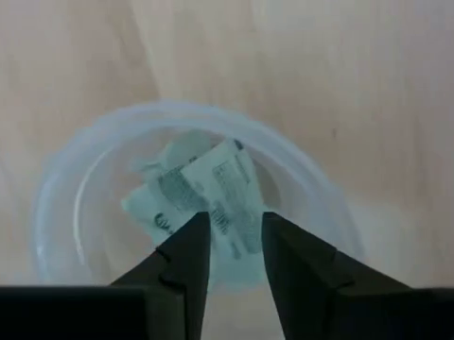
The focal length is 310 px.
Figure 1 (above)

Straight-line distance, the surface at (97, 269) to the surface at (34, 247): 0.043 m.
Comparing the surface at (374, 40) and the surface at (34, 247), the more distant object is the surface at (34, 247).
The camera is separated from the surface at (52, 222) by 0.168 m.
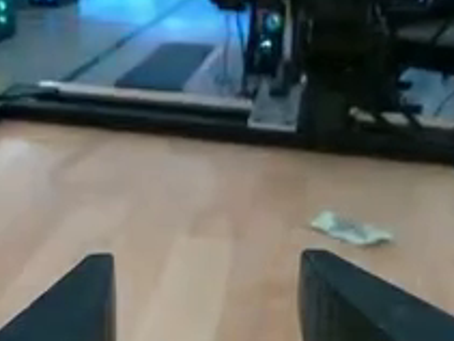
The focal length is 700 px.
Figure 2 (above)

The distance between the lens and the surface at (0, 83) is 4.244 m.
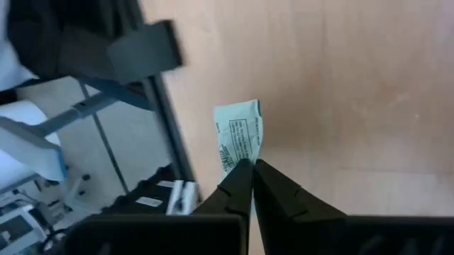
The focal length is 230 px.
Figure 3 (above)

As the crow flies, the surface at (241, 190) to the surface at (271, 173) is 0.020 m.
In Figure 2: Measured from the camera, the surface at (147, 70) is 4.679 m away.
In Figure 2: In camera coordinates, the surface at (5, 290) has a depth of 0.443 m.
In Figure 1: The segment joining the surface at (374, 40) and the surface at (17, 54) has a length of 0.162 m.
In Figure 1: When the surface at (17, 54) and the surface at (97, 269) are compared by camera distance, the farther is the surface at (97, 269).
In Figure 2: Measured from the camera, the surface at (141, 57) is 4.987 m away.
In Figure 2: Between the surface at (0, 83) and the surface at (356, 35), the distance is 3.894 m.
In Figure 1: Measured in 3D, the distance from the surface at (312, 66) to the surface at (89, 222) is 0.136 m.
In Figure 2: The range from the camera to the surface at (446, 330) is 0.080 m.
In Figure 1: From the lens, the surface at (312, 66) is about 0.123 m away.
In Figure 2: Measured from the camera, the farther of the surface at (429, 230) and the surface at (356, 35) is the surface at (356, 35).
